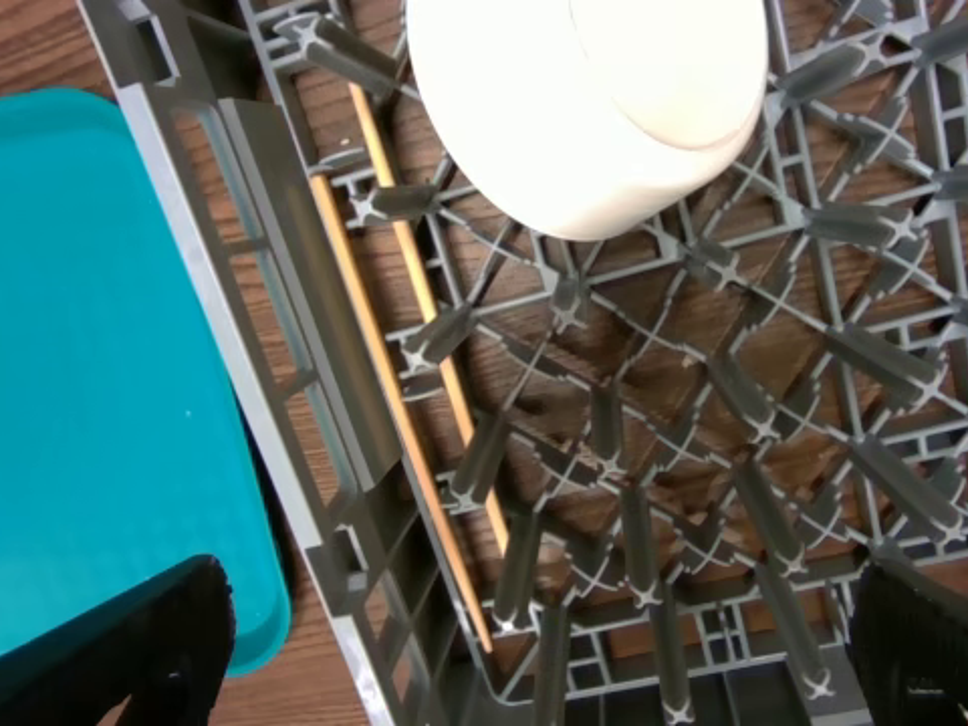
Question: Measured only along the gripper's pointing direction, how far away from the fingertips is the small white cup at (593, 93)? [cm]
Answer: 11.4 cm forward.

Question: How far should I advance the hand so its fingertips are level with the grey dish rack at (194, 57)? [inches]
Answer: Looks like 7.0 in.

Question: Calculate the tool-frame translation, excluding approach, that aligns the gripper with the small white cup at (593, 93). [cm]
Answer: Go 1.3 cm to the right and 6.4 cm up.

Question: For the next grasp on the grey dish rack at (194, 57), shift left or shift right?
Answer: I'd say left.

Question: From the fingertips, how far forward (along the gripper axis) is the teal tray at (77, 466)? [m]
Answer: It's 0.219 m.

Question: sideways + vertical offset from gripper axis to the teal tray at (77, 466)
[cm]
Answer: The in-plane displacement from the gripper axis to the teal tray at (77, 466) amounts to 25.0 cm to the left and 12.5 cm down.

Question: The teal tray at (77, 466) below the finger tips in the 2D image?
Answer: No.

